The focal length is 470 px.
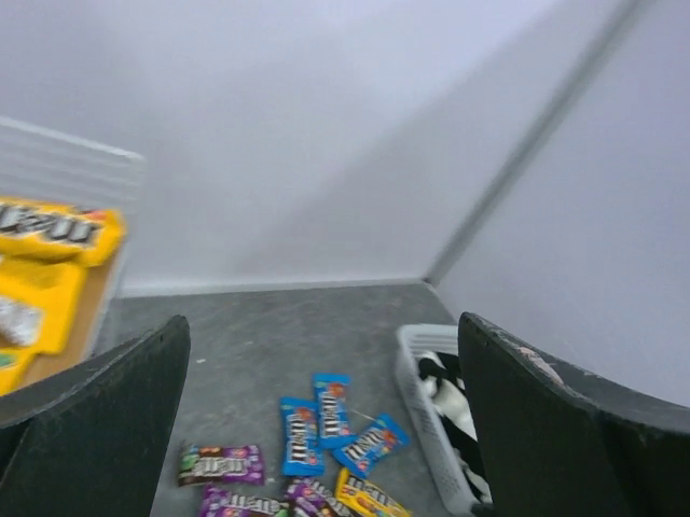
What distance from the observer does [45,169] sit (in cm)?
30.3

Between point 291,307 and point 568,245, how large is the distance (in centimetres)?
57.6

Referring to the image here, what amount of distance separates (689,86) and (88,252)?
0.928 m

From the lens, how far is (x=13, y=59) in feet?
1.686

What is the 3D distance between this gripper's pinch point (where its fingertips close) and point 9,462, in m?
0.096

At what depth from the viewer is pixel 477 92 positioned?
868 mm

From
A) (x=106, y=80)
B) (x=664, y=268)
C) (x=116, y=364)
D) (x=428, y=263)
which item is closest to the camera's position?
(x=116, y=364)

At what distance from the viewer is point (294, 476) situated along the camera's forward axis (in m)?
0.671

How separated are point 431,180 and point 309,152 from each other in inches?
12.16

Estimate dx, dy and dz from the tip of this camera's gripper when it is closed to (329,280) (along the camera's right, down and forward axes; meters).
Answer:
(-0.028, 0.031, 0.908)

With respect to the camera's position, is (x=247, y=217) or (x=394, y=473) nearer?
(x=394, y=473)

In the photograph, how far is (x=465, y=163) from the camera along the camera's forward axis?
0.995 m

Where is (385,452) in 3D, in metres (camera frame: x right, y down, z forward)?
(0.066, 0.319, 0.764)

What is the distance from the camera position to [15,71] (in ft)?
1.718

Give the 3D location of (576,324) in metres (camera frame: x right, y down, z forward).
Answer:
(0.462, 0.133, 0.947)

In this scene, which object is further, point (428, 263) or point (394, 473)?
point (428, 263)

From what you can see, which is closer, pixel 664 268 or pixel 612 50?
pixel 664 268

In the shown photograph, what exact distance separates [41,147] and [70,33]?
32.2 centimetres

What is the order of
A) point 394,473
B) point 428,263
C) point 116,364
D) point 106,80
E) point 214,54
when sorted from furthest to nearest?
1. point 428,263
2. point 394,473
3. point 214,54
4. point 106,80
5. point 116,364

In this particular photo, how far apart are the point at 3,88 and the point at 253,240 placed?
0.454 meters

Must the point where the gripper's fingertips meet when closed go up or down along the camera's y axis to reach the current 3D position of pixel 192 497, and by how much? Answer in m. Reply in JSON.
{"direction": "down", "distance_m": 0.301}

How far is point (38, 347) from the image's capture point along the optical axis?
0.244 metres

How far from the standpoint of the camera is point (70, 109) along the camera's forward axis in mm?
578

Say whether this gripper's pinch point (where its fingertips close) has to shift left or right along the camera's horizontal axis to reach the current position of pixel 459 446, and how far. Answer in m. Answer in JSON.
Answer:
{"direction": "right", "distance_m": 0.191}

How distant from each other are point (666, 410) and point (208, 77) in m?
0.663

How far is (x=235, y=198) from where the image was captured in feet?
2.609

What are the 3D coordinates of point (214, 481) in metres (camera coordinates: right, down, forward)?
(-0.179, 0.306, 0.626)
